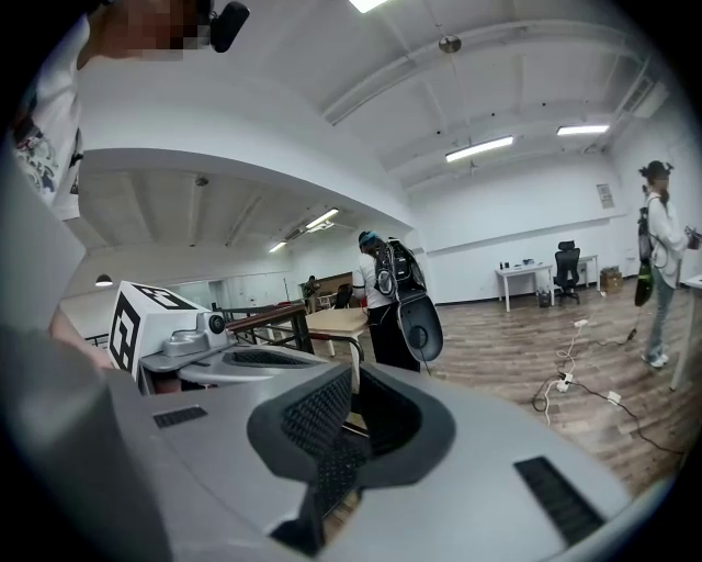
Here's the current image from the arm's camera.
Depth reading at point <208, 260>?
~4.75 meters.
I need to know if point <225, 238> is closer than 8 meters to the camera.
Yes.
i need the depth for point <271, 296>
~5.68 meters.
